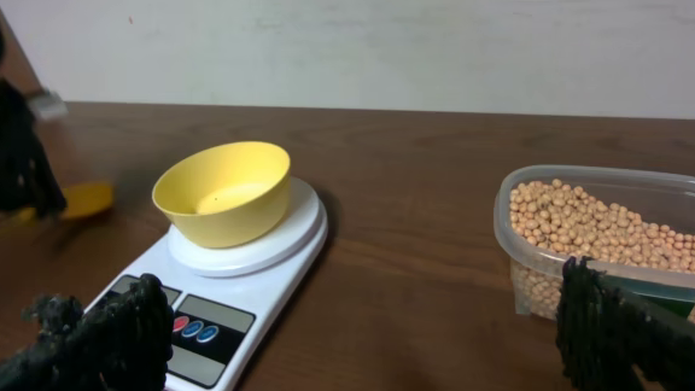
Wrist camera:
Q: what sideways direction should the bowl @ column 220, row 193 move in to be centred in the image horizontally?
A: right
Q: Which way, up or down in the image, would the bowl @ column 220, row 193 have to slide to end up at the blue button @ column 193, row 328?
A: down
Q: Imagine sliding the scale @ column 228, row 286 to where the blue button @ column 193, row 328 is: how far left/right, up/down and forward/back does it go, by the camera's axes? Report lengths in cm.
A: left by 1.6, down by 2.2 and back by 2.9
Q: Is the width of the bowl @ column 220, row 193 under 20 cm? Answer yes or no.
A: Yes
